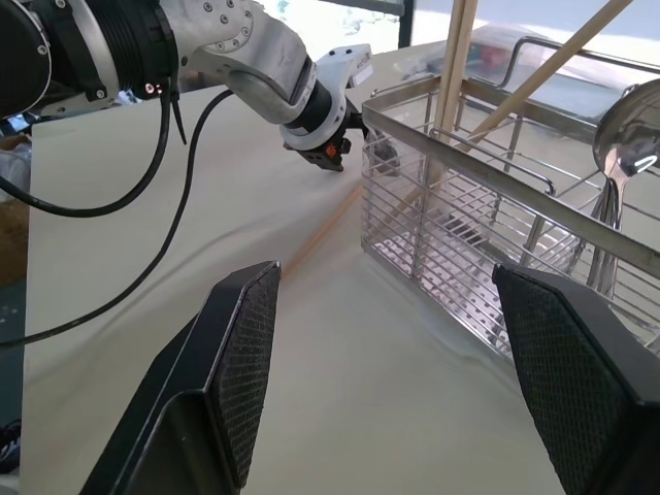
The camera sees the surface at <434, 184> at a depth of 26 centimeters.
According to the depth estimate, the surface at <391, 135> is 26 centimeters from the camera.
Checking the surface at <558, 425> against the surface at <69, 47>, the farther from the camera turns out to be the surface at <69, 47>.
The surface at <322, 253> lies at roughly 38 centimeters from the camera.
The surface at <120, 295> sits 33 centimeters from the camera.
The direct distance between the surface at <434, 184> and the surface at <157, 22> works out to 20 centimeters.
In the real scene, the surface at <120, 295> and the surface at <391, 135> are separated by 25 centimeters, point to point.
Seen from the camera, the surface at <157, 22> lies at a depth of 24 centimeters.
